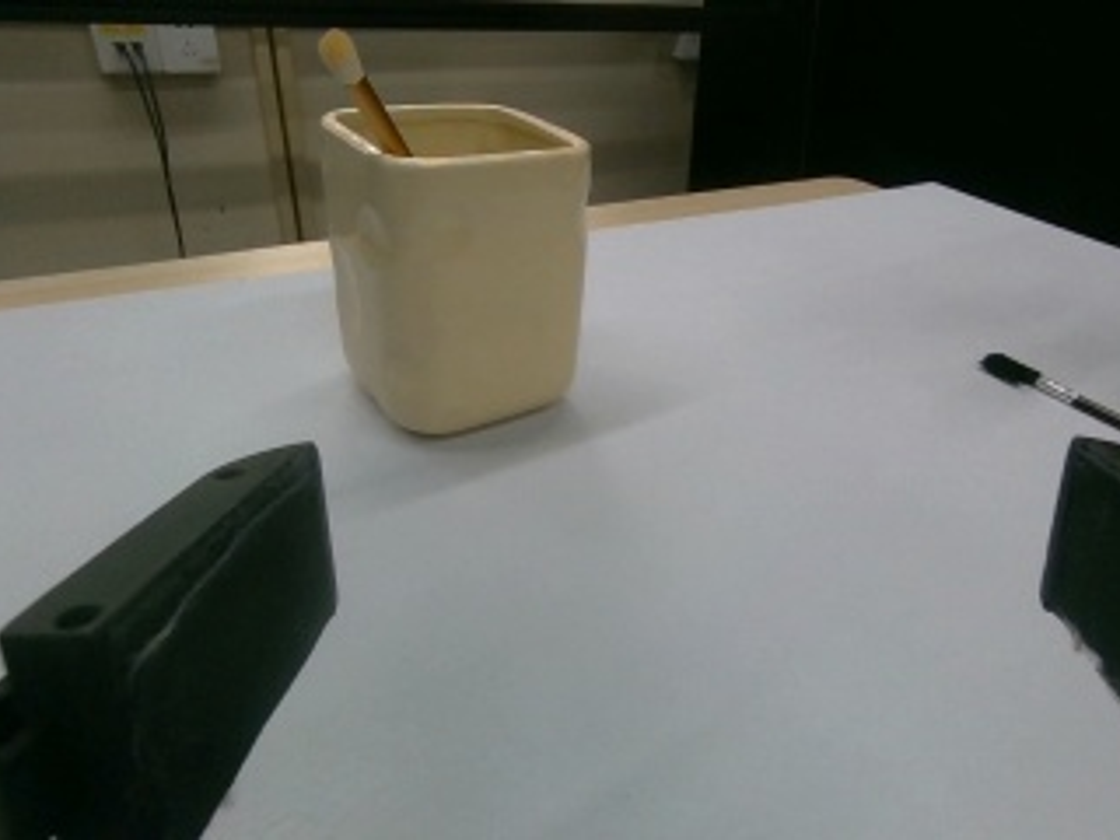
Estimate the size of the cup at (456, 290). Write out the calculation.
True span ≈ 13.7 cm
Edges: (456, 106), (456, 432)
Span in pixels = 432 − 106 = 326 px
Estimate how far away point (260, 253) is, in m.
0.498
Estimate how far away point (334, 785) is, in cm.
18.2
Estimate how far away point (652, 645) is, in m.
0.227
